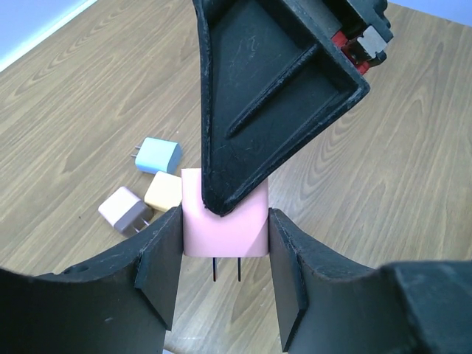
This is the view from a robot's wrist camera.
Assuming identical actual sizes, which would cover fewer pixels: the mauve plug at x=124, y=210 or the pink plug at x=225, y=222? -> the mauve plug
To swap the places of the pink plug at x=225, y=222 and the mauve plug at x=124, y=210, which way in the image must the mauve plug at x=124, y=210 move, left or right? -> right
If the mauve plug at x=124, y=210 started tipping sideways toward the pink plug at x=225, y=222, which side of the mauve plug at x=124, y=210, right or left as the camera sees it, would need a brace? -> right
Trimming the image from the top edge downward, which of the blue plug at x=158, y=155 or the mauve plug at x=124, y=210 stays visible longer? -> the mauve plug
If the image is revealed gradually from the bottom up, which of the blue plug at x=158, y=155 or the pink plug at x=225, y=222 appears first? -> the pink plug
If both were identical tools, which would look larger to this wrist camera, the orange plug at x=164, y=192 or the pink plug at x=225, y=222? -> the pink plug
